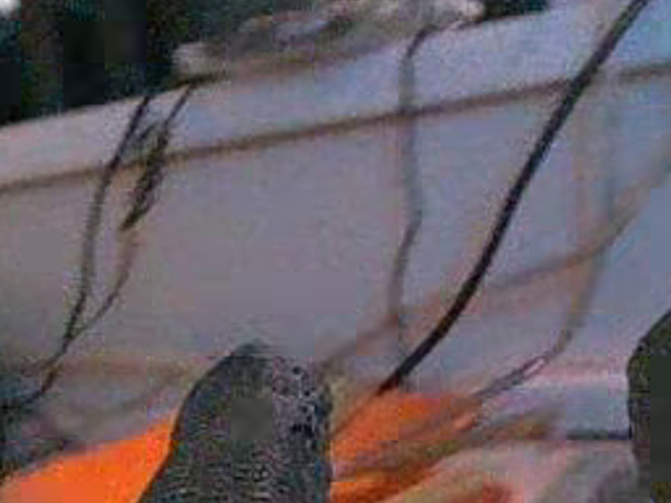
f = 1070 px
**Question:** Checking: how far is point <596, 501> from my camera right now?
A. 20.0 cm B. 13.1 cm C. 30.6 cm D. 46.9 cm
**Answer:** D.

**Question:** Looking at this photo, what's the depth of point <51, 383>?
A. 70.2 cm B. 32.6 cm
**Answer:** A.

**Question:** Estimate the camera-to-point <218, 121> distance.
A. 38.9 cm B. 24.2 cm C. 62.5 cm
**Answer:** C.

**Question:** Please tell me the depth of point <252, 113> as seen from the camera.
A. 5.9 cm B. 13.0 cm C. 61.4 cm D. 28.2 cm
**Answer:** C.

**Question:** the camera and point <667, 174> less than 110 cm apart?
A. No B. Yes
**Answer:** B.

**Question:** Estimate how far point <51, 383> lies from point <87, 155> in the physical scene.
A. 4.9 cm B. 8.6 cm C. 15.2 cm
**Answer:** C.

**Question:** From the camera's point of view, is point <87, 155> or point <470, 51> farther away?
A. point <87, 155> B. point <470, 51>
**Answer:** A.

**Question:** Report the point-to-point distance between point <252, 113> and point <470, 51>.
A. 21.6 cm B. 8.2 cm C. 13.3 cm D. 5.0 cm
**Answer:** C.

